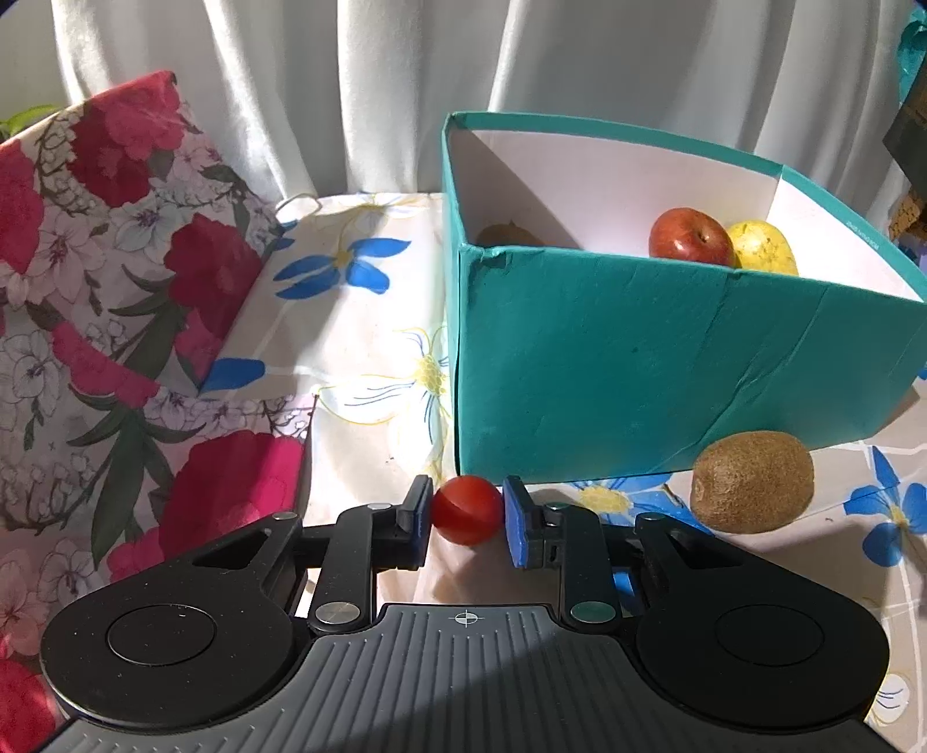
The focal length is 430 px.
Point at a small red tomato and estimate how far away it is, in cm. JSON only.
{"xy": [468, 513], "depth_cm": 13.2}
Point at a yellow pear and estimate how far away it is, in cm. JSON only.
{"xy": [761, 247], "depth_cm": 26.3}
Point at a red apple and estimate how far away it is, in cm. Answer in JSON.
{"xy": [683, 233], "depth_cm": 25.9}
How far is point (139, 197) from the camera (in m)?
0.194
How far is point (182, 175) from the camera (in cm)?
22.9
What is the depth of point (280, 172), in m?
0.370
